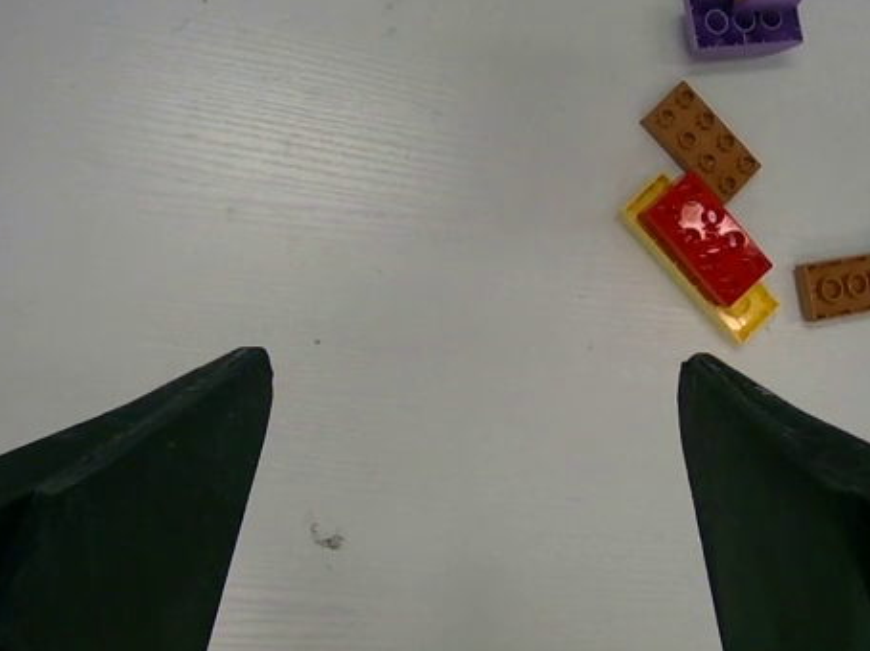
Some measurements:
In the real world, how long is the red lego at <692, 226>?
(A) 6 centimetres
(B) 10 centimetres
A
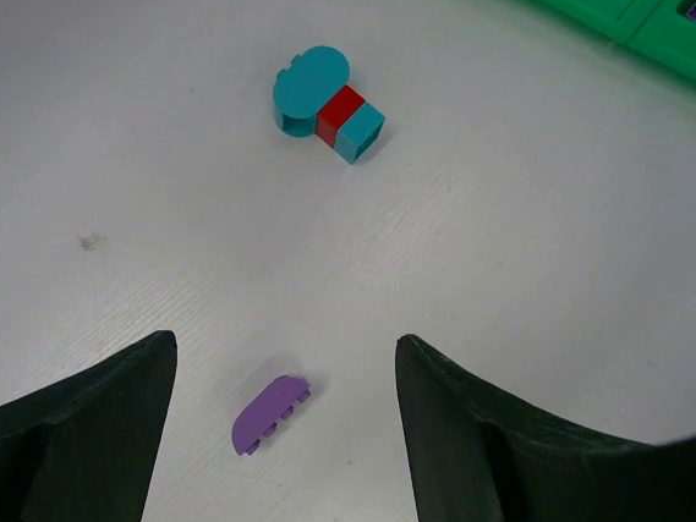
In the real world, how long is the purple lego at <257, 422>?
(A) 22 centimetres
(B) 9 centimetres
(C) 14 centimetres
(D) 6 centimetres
D
